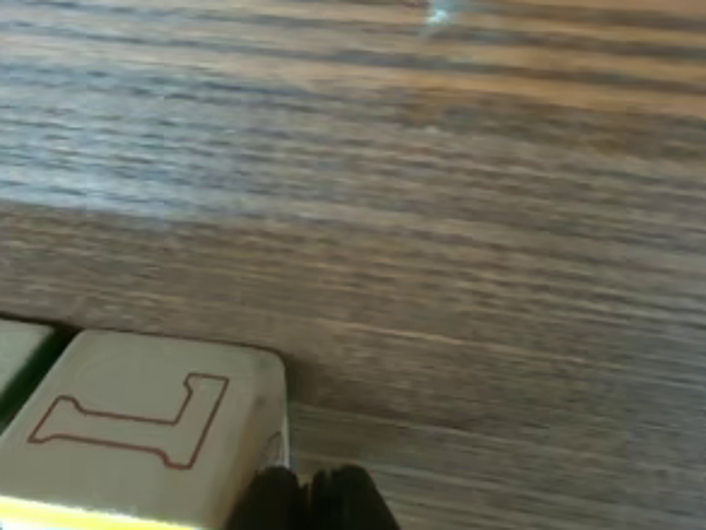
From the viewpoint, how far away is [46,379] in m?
0.099

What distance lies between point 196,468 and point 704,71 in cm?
6.8

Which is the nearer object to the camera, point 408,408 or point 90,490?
point 90,490

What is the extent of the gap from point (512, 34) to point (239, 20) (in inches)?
1.13

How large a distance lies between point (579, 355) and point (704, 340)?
1.4cm

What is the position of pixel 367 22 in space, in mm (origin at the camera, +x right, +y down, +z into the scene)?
(1, -25, 81)

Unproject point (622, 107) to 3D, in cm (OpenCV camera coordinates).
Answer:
(2.8, -1.6, 8.1)

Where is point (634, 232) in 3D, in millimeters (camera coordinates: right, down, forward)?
(31, -4, 88)

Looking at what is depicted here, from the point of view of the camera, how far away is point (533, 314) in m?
0.096

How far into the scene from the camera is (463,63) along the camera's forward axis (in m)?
0.082

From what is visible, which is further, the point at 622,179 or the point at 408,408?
the point at 408,408

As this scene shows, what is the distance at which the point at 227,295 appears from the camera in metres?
0.101

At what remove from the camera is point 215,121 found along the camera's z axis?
0.293 feet

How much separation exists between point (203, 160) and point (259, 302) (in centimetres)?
2.0

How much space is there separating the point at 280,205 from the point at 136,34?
2.6cm

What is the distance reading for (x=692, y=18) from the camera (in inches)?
2.99

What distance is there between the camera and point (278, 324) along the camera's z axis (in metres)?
0.103

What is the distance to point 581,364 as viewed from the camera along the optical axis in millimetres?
98

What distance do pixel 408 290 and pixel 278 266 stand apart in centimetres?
1.6

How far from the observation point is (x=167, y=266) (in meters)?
0.101
